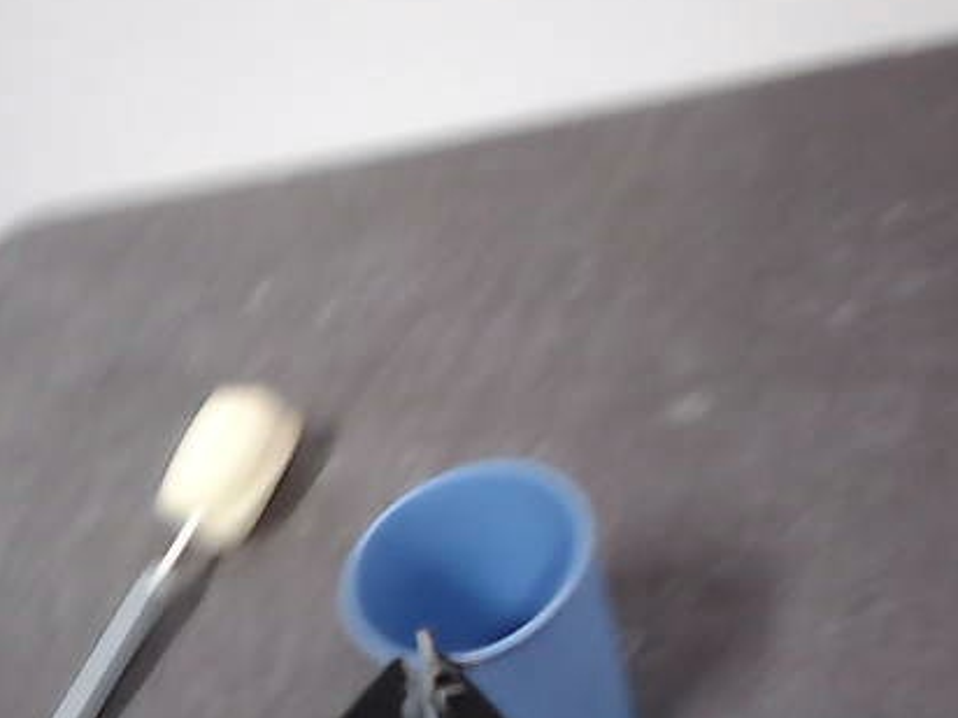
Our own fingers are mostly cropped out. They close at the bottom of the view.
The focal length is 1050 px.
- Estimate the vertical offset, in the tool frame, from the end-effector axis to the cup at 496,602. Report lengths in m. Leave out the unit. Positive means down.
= 0.115
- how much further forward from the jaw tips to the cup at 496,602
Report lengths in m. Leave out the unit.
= 0.240
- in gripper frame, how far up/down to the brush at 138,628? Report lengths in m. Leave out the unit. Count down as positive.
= 0.187
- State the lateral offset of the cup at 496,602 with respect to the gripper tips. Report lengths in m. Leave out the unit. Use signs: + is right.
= 0.029
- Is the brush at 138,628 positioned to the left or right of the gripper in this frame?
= left
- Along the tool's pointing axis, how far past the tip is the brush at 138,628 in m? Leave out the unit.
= 0.349
